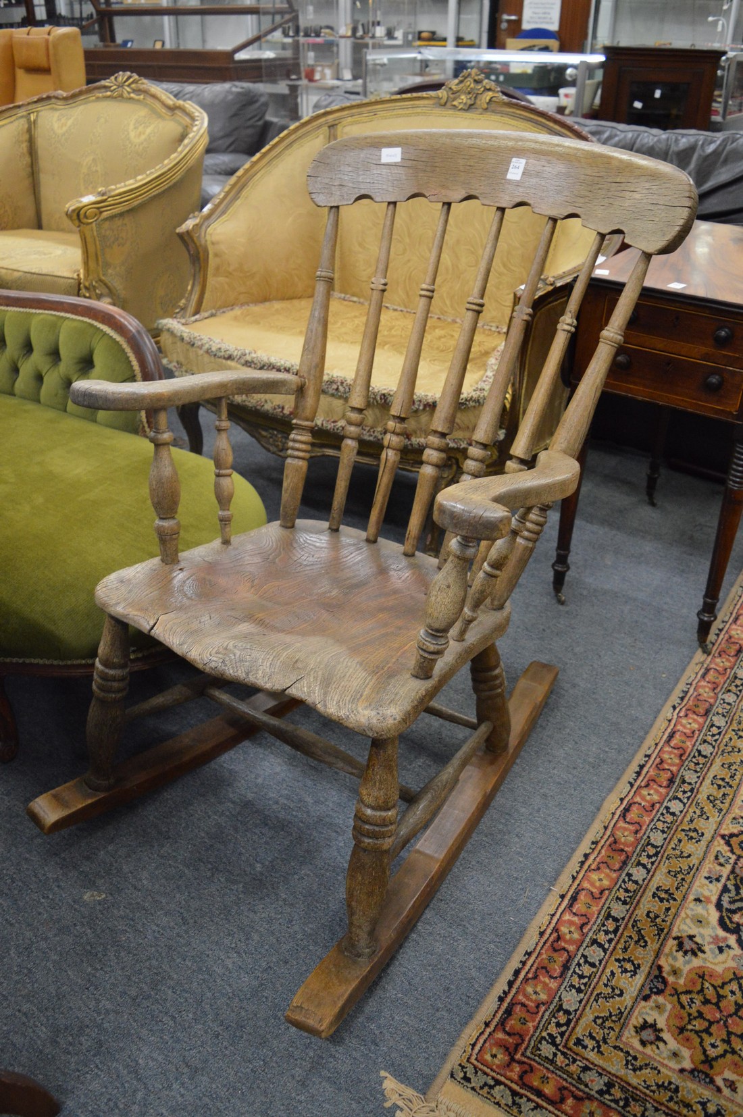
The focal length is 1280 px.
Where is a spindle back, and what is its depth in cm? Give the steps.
Position in the image: (500, 190)
Endpoints: (285, 525), (583, 143)
Size in pixels = √((583 - 285)² + (525 - 143)²) = 484 px
Real size ≈ 73.0 cm
Depth = focal length · real size / size in pixels = 1280 · 73.0 / 484 = 193.1 cm
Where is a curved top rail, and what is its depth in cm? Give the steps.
Position in the image: (512, 179)
Endpoints: (314, 159), (693, 199)
Size in pixels = √((693 - 314)² + (199 - 159)²) = 381 px
Real size ≈ 56.4 cm
Depth = focal length · real size / size in pixels = 1280 · 56.4 / 381 = 189.5 cm
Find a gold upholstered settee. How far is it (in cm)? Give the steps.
Position in the image: (284, 259)
Endpoints: (163, 336), (575, 222)
Size in pixels = √((575 - 163)² + (336 - 222)²) = 427 px
Real size ≈ 98.1 cm
Depth = focal length · real size / size in pixels = 1280 · 98.1 / 427 = 294.1 cm
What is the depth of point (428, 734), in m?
2.30
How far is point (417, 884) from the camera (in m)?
1.91
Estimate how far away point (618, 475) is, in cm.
329.3
